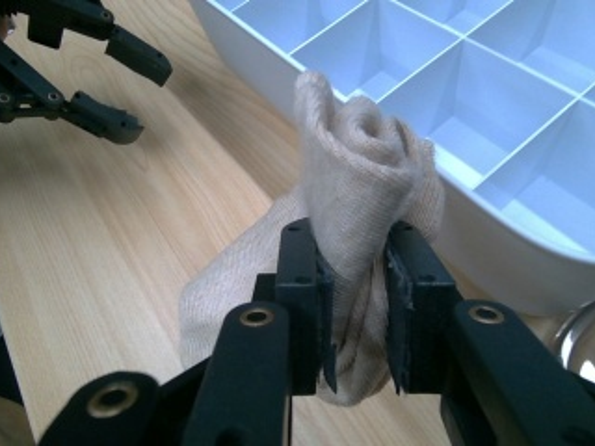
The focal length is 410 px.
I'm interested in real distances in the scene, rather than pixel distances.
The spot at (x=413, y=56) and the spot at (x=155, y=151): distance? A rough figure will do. 18 centimeters
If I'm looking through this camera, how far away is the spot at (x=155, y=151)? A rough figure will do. 29 centimeters
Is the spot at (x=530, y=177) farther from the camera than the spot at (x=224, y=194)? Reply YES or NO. NO
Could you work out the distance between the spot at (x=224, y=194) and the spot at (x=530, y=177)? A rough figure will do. 17 centimeters
